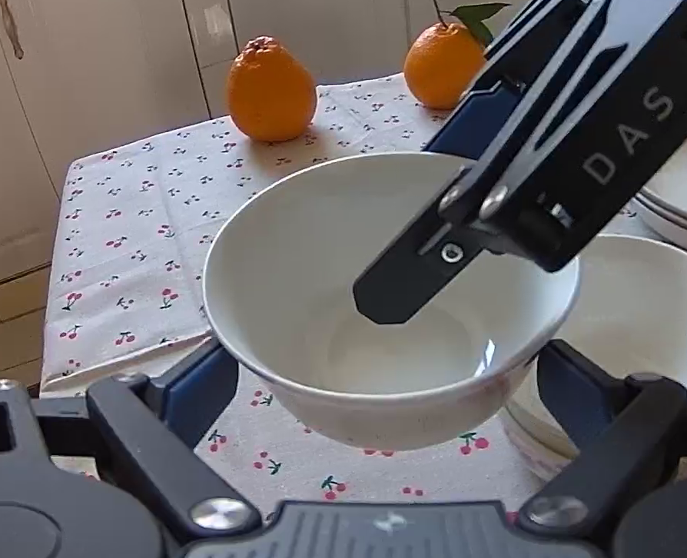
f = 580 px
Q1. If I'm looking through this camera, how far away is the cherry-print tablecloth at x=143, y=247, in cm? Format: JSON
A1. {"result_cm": 40.8}

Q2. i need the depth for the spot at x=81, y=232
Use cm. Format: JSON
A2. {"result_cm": 43.5}

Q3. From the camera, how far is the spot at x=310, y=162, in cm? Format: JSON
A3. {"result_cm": 47.4}

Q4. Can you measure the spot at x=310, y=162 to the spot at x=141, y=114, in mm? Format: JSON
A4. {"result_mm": 754}

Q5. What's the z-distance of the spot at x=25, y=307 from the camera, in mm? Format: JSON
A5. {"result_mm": 1228}

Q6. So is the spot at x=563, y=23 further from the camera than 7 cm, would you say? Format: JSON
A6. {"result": true}

